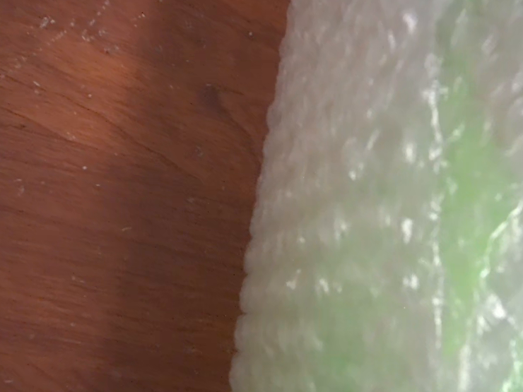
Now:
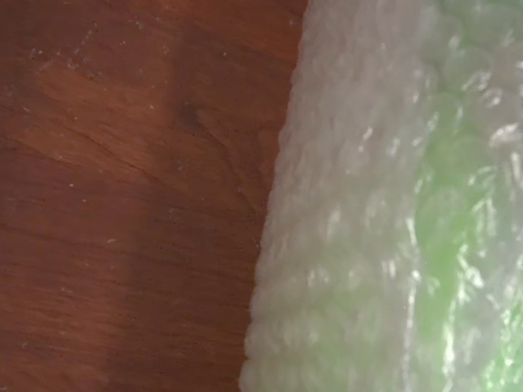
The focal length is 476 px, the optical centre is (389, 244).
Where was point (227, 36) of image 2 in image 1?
[253, 14]
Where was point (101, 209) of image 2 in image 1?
[115, 195]
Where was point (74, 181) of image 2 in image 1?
[87, 164]
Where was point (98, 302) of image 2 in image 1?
[111, 293]
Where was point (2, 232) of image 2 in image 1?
[9, 215]
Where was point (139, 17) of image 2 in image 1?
out of view
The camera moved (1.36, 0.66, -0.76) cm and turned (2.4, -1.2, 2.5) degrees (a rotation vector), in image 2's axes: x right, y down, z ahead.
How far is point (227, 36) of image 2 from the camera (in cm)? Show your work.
Same point in image 1: (253, 14)
Lens distortion: small, but non-square pixels can throw off triangulation
Estimated depth ≈ 17.7 cm
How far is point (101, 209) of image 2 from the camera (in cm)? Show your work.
Same point in image 1: (115, 195)
Lens distortion: small
Without the rotation = (115, 195) rotated by (-2.4, 1.2, -2.5) degrees = (127, 227)
Shift in x = 127 - 101 = 26 px
Pixels from centre = 127 - 389 = -262 px
Depth = (focal length · move right - pixels from centre · move ahead) / shift = (476 · 1.36 - (-262) · (-0.76)) / 26 = (647.36 - 199.12) / 26 = 448.24 / 26 = 17.2 cm
